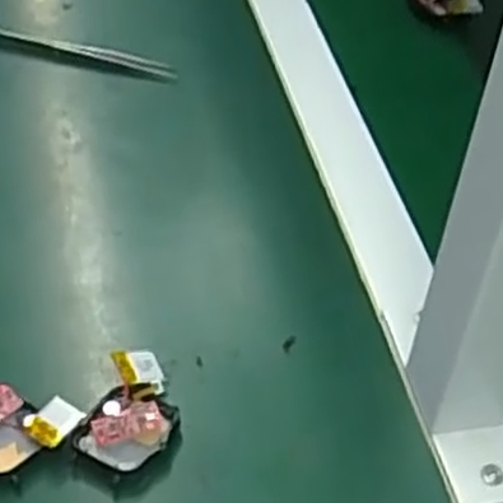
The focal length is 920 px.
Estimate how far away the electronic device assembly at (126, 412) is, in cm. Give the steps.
Edges: (154, 353), (101, 465)
Actual size ~ 5.7 cm
Apparent size = sqrt((154 - 101)**2 + (465 - 353)**2) = 124 px
Depth = focal length * actual size / apparent size = 920 * 5.7 / 124 = 42.3 cm
